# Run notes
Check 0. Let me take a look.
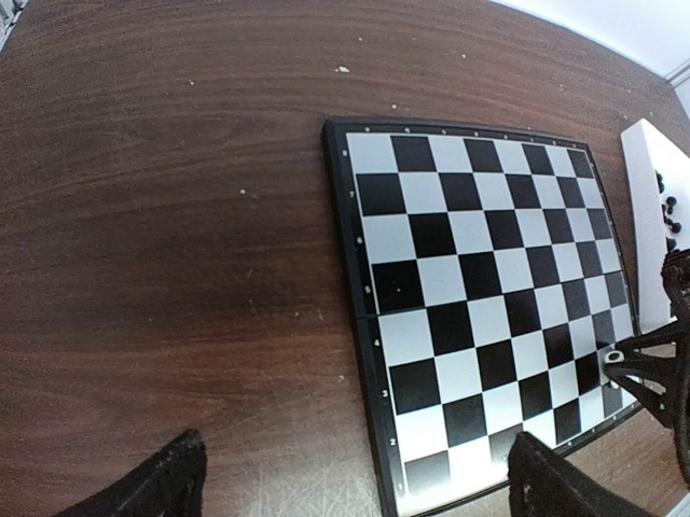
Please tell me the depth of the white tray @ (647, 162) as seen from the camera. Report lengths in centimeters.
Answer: 32.0 centimeters
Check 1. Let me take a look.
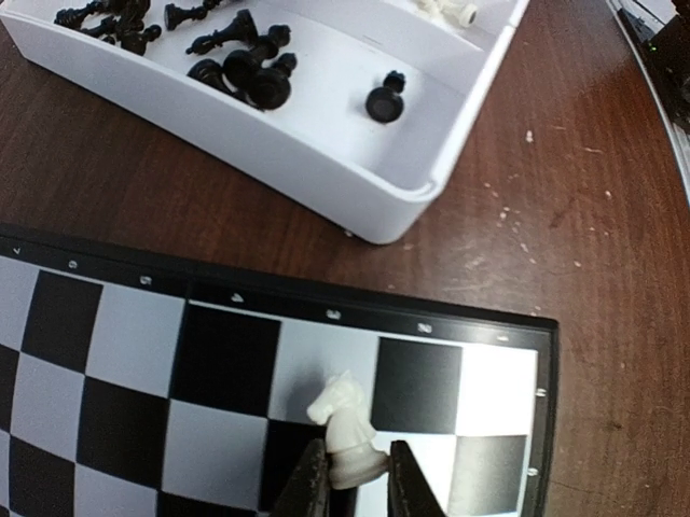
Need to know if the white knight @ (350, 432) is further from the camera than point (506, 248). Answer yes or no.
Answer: No
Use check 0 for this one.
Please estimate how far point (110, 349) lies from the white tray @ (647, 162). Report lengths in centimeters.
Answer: 54.6 centimeters
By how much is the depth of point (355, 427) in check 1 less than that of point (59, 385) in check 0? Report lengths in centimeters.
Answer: 8.7 centimeters
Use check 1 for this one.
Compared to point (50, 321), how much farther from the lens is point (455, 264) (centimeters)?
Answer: 5.2 centimeters
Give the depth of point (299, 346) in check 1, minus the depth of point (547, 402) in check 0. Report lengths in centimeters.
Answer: -12.4 centimeters
